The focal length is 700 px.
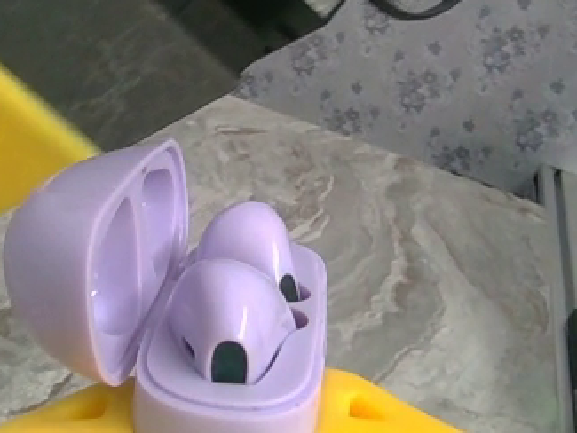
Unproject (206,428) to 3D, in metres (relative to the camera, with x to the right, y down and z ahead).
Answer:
(-0.008, 0.021, 0.069)

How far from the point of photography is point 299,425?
7.1 centimetres

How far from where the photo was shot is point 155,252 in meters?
0.091

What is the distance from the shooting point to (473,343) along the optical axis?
48.2cm

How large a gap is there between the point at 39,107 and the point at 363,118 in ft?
2.014

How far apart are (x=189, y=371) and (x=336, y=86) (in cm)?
66.8

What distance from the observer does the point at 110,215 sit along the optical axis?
2.89 inches

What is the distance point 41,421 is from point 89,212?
0.024 m

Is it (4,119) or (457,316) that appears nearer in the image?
(4,119)

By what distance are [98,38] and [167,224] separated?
0.065 metres

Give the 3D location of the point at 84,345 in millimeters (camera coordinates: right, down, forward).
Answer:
(-21, 13, 70)

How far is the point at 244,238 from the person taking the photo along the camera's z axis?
0.298 feet

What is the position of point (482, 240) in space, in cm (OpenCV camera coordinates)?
(15.3, 1.8, 58.0)

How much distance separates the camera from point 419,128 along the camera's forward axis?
0.722m

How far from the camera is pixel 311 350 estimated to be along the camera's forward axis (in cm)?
7.9

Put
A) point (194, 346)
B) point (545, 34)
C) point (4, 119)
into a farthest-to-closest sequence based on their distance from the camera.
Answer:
point (545, 34), point (4, 119), point (194, 346)

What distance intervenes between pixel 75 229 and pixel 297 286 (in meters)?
0.033

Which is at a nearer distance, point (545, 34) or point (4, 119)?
point (4, 119)

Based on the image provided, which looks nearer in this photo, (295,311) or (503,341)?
(295,311)

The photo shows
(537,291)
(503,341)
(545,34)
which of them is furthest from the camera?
(545,34)

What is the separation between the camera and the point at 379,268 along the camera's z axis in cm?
51.9

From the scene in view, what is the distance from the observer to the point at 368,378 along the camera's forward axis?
0.436m

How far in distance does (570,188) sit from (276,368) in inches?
26.22
